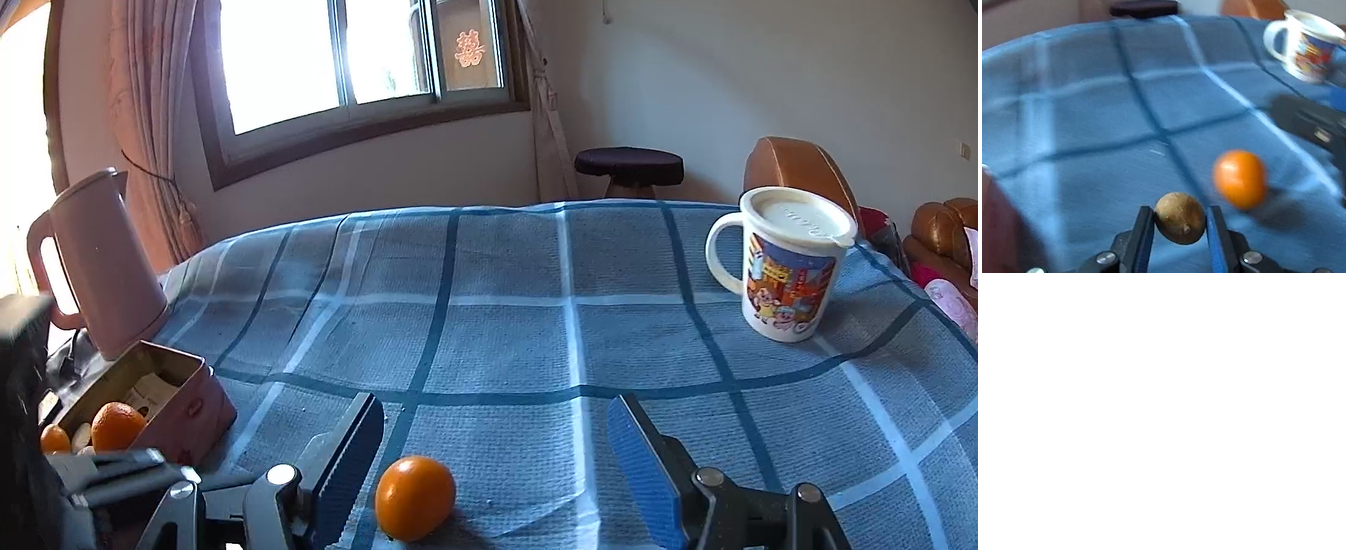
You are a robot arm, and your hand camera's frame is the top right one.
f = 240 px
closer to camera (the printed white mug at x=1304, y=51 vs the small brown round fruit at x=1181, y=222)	The small brown round fruit.
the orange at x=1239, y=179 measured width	0.04 metres.
